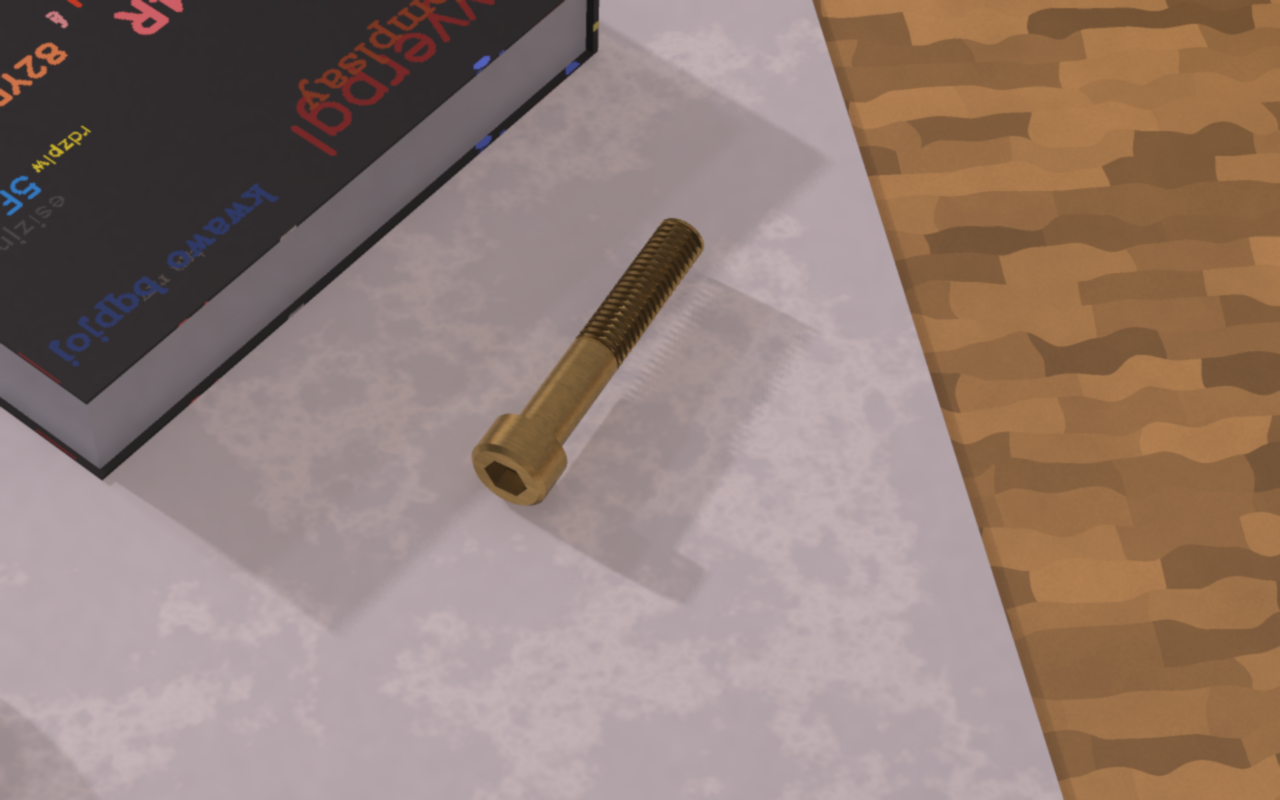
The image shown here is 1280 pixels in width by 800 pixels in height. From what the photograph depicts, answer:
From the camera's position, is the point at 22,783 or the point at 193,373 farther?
the point at 193,373

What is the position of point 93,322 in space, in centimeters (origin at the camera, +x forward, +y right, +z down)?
(61.1, -11.7, -1.7)

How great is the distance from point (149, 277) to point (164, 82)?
0.191ft

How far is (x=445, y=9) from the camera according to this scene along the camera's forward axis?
67.2 centimetres

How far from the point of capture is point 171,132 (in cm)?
64.5

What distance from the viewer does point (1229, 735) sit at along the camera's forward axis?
1.940 ft

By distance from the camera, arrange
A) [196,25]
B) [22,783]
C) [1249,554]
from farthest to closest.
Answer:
1. [196,25]
2. [1249,554]
3. [22,783]

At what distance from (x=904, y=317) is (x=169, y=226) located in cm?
16.7

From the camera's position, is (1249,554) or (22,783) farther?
(1249,554)

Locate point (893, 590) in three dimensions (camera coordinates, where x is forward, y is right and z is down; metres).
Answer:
(0.609, 0.054, 0.041)

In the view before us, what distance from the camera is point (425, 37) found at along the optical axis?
666 millimetres

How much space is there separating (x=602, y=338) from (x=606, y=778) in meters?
0.104

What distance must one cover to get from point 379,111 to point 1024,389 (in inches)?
6.27

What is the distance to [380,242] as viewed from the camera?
0.664 m

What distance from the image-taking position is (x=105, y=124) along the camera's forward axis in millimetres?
646

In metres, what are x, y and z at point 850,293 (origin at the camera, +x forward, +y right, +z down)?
(0.659, 0.048, -0.025)

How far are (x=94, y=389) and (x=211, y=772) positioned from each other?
85 millimetres

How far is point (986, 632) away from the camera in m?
0.603

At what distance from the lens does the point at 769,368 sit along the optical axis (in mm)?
645

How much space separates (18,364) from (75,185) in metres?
0.046

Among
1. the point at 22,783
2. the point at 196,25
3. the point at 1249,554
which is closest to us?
the point at 22,783

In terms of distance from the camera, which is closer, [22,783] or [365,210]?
[22,783]

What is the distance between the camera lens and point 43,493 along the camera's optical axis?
618 millimetres
